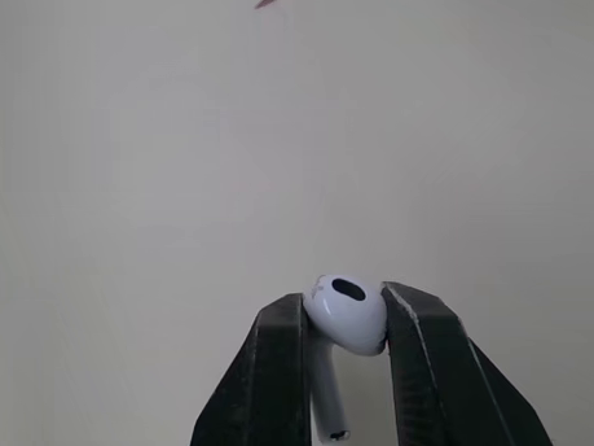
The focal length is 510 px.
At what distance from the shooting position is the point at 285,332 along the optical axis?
0.252 feet

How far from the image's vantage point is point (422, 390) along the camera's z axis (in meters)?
0.069

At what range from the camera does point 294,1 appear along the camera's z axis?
151 millimetres

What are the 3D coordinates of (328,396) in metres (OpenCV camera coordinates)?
(0.006, 0.031, 0.089)

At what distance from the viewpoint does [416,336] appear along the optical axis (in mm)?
74

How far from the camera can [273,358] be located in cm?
7.2

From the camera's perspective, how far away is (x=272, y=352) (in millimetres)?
73

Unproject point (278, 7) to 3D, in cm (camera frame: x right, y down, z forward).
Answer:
(-0.5, -6.3, 15.2)

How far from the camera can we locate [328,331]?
0.291 ft

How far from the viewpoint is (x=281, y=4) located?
152 mm

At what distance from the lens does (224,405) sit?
0.067m
